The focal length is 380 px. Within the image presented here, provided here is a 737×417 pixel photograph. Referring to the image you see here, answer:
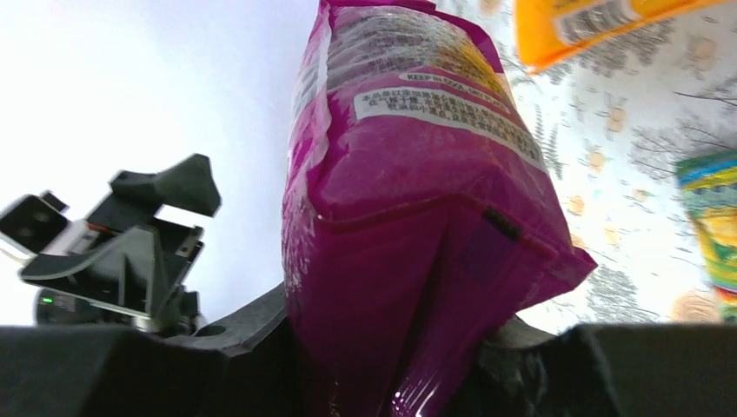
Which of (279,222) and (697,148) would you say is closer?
(697,148)

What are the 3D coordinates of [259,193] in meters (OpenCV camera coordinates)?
(-0.234, -0.041, 0.782)

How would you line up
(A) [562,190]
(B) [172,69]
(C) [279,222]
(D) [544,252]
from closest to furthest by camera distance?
1. (D) [544,252]
2. (A) [562,190]
3. (B) [172,69]
4. (C) [279,222]

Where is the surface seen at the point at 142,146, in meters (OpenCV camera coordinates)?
(-0.423, -0.123, 0.688)

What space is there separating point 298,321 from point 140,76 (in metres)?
0.74

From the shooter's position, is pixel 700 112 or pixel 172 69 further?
pixel 172 69

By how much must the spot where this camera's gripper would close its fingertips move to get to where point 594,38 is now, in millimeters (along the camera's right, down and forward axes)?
(126, -116, 59)

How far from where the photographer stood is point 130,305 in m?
0.28

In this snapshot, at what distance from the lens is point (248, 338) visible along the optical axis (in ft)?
0.22

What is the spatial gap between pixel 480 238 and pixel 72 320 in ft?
1.33

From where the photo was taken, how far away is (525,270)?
6.6cm

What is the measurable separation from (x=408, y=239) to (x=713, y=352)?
4.2cm

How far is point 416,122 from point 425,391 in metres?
0.06

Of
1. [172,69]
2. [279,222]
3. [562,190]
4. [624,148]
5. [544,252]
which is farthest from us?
[279,222]

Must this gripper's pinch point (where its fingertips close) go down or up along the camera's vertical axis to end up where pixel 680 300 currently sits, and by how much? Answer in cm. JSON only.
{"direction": "down", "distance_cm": 3.8}

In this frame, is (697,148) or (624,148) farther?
(624,148)

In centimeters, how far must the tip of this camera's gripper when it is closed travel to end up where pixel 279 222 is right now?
69.5

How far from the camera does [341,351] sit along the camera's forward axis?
7.8 cm

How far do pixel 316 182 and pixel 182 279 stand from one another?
0.31m

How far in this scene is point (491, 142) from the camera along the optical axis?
0.252ft

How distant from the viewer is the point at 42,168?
0.65 meters

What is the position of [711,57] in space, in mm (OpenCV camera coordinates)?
(182, -83, 200)

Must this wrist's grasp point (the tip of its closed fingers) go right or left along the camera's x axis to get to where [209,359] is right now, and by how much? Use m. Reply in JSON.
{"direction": "left", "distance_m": 0.019}

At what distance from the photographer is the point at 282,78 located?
2.371ft

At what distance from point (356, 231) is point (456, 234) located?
1.8 centimetres

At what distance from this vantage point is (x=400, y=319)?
7.4 cm

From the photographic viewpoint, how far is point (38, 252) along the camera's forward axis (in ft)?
1.02
